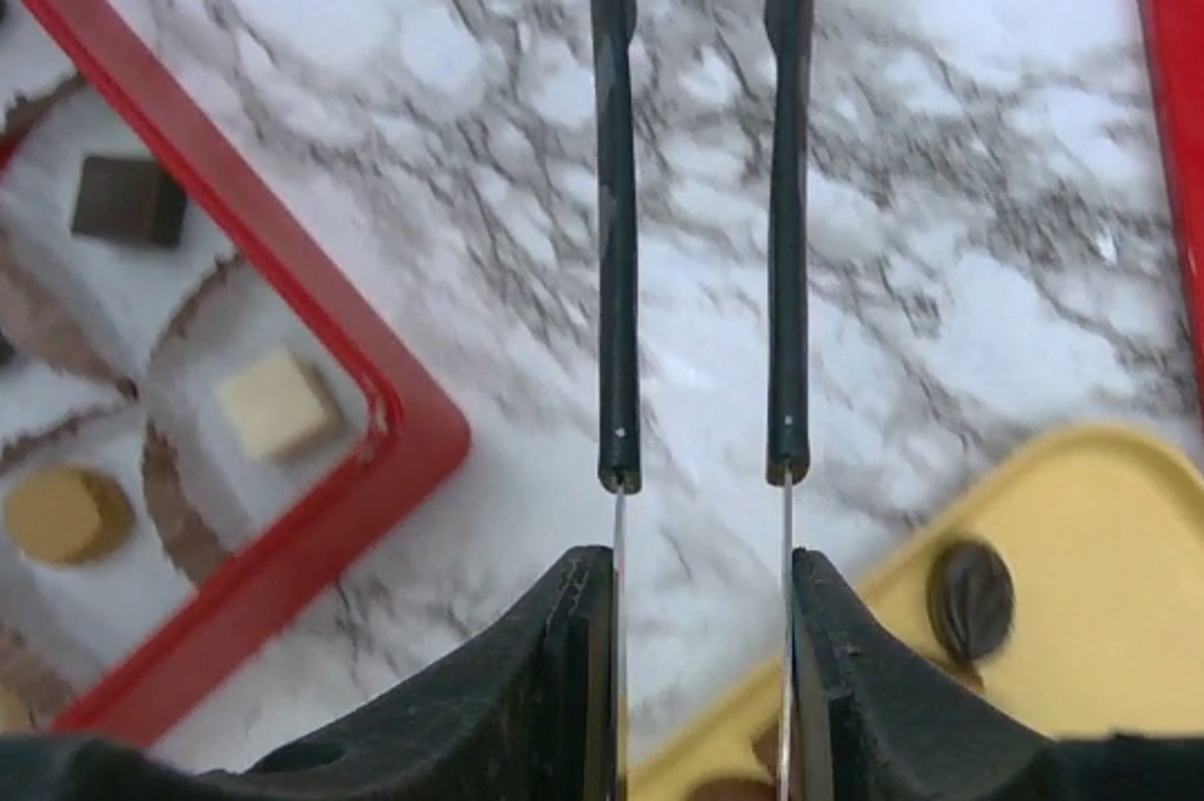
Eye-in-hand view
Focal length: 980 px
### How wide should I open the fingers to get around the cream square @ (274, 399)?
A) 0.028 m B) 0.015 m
A

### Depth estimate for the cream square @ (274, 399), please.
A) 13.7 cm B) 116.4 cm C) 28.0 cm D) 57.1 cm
C

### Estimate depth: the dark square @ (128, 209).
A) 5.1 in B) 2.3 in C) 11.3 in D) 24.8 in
C

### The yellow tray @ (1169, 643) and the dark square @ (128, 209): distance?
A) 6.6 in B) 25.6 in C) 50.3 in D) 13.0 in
D

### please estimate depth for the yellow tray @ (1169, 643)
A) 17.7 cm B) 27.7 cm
B

